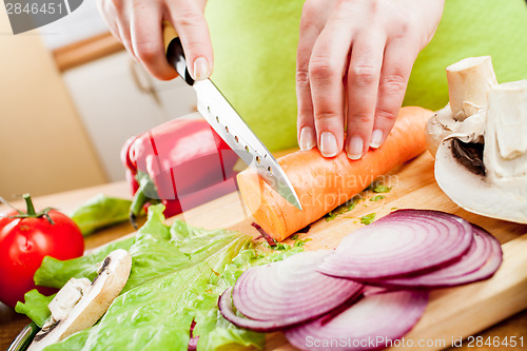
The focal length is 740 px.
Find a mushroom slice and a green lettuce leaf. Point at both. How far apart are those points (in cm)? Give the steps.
Mushroom slice: pixel (84, 300), depth ≈ 40.0 cm
Green lettuce leaf: pixel (169, 288), depth ≈ 40.6 cm
Difference across the image ≈ 4.5 cm
Depth difference = 40.6 - 40.0 = 0.6 cm
Straight-line distance = √(difference across the image² + depth difference²) = √(4.5² + 0.6²) = 4.5 cm
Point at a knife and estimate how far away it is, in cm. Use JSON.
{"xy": [229, 122], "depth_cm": 43.2}
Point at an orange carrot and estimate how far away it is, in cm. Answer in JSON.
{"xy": [330, 176], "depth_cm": 44.8}
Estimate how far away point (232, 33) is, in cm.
61.2
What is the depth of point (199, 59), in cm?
44.0
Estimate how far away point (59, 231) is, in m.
0.486
